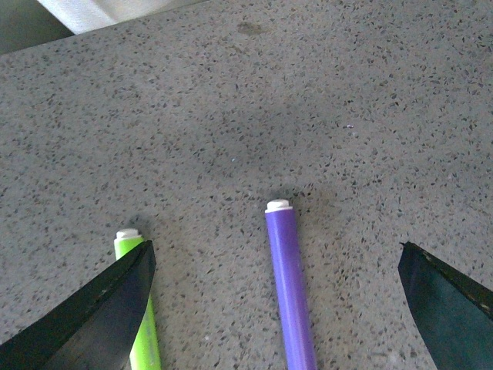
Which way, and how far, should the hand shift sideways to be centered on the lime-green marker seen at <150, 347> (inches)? left: 2.4 inches
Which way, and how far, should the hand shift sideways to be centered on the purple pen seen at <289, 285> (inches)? right: 0.5 inches
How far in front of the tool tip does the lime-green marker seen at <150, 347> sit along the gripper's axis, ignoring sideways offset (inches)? 0.9 inches
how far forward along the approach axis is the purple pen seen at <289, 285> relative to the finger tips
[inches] 1.3 inches
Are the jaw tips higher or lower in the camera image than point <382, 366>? higher
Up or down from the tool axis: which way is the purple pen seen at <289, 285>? down
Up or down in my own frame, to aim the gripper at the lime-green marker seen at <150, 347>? down
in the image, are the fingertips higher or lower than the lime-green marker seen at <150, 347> higher
